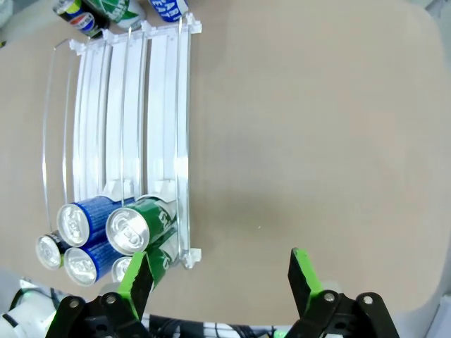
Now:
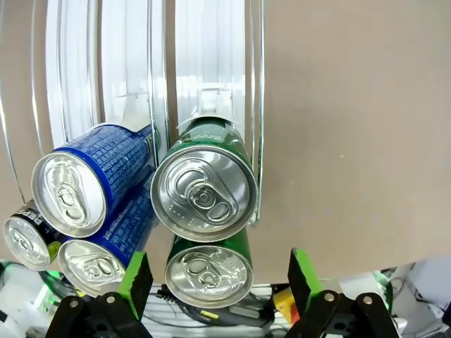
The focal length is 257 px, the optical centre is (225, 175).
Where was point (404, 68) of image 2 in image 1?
[313, 153]
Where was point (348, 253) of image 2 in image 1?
[280, 303]
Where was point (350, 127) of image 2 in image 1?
[265, 203]
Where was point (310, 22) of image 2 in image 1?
[231, 130]
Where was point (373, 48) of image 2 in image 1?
[282, 142]
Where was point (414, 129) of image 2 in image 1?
[328, 201]
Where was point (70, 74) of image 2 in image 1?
[87, 161]
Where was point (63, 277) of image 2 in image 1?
hidden
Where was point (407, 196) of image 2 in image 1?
[331, 256]
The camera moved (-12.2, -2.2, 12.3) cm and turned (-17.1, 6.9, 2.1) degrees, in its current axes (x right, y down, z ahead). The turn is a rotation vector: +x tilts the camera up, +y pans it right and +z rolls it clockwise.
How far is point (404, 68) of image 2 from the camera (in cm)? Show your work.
Same point in image 1: (313, 153)
Lens distortion: too large to triangulate
Estimated depth ≈ 22.5 cm
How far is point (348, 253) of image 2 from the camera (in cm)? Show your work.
Same point in image 1: (280, 303)
Lens distortion: too large to triangulate
Estimated depth ≈ 31.5 cm
